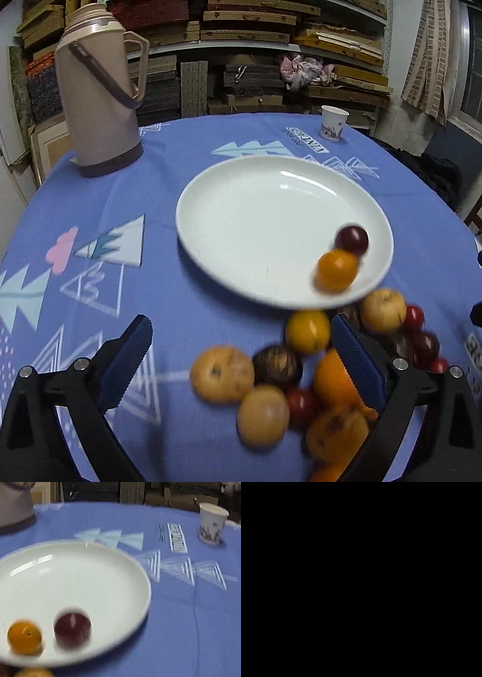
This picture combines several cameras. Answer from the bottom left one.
### The white plate at pixel (x=58, y=575) is how far from point (x=154, y=571) in millimeters?
Roughly 162 millimeters

### Along the viewing direction, how far away is the white plate at pixel (x=58, y=575) in millimeters?
Roughly 355 millimeters

### How far does the camera sit from point (x=8, y=519) in millimeters?
Roughly 528 millimeters

